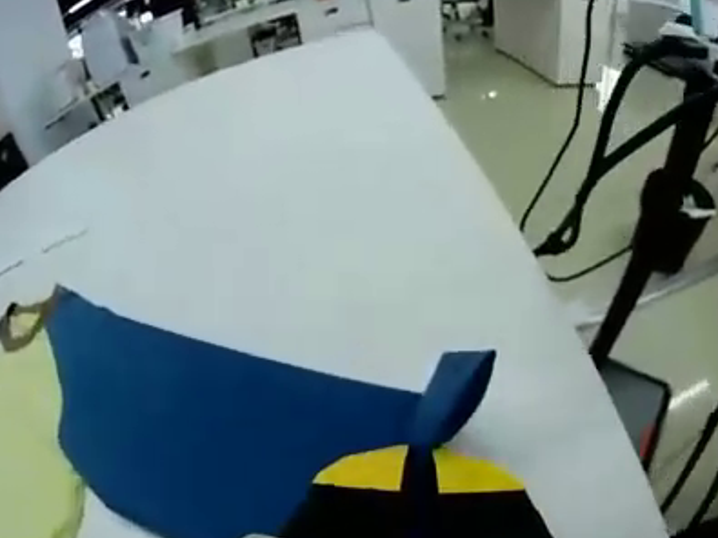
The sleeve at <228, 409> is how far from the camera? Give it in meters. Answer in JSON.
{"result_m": 0.20}

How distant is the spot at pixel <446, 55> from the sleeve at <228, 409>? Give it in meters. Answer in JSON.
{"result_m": 3.50}

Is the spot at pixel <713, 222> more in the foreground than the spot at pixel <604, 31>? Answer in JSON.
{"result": true}

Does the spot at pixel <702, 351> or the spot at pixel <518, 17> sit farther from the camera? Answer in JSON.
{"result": "spot at pixel <518, 17>"}

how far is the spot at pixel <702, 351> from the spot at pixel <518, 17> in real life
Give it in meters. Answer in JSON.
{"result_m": 2.64}

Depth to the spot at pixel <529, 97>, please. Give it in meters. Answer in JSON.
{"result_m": 2.12}

